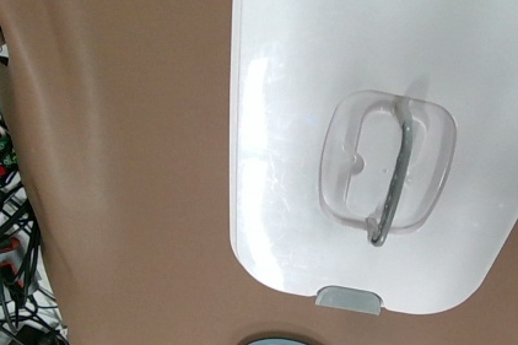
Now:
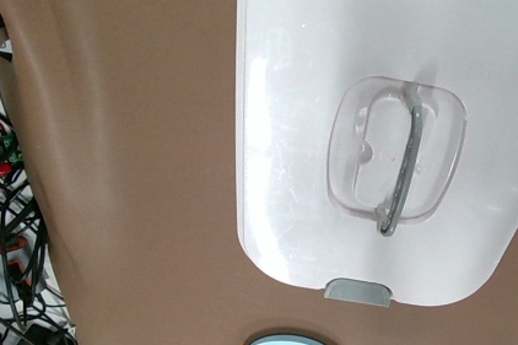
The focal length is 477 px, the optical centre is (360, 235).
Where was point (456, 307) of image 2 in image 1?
[445, 315]
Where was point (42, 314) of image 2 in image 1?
[34, 316]
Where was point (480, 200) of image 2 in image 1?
[470, 212]
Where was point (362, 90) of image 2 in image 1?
[354, 103]
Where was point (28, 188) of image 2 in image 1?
[22, 190]
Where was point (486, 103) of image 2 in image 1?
[476, 118]
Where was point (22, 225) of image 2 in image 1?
[16, 226]
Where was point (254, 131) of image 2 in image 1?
[248, 142]
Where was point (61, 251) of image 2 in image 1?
[55, 253]
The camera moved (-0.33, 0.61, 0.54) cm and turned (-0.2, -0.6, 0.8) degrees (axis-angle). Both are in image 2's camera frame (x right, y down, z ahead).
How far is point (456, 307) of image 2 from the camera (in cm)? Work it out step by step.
Match in image 1: (445, 315)
Lens distortion: small
Corrected for the turn = (445, 315) rotated by (0.2, 0.6, -0.8) degrees = (451, 312)
Disparity in x = 451 - 456 = -5 px, too small to triangulate
Depth ≈ 70.3 cm
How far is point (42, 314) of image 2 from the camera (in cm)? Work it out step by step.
Match in image 1: (34, 316)
Lens distortion: small
Corrected for the turn = (34, 316) rotated by (0.2, 0.6, -0.8) degrees = (43, 318)
Disparity in y = 318 - 314 = 4 px, too small to triangulate
Depth ≈ 78.9 cm
